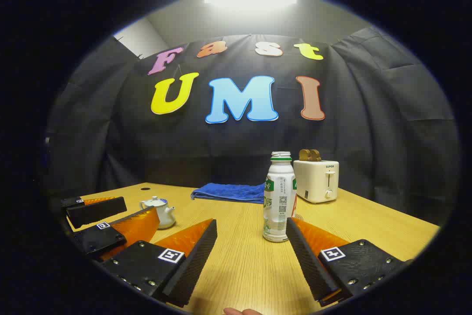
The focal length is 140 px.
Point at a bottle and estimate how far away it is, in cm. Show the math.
Position in the image: (279, 205)
Endpoints: (264, 196), (296, 198)
Apparent size = √((296 - 264)² + (198 - 196)²) = 32 px
Actual size ≈ 6.0 cm
Depth = focal length × actual size / apparent size = 140 × 6.0 / 32 = 26.2 cm
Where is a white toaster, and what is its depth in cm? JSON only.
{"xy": [317, 179], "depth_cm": 43.4}
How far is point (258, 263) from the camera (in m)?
0.177
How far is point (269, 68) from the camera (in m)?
0.640
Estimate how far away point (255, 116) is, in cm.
64.1
